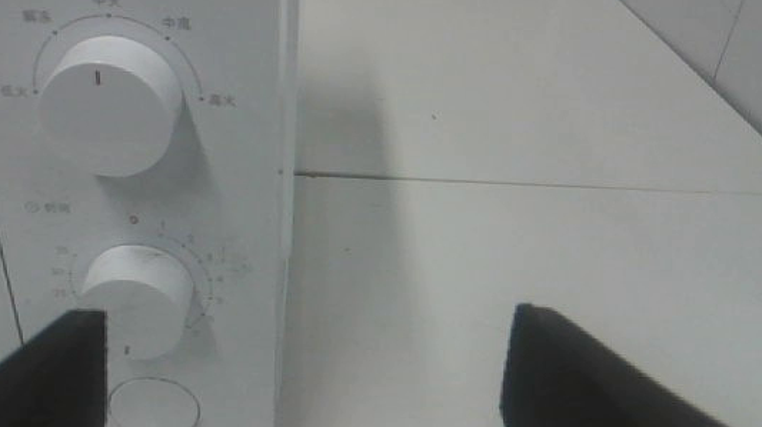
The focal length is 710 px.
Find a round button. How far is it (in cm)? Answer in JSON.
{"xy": [110, 100], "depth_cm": 19.4}
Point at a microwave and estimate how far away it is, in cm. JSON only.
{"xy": [72, 26], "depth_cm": 20.1}
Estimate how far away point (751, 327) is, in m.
0.406
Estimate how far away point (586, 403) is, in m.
0.092
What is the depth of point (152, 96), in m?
0.193
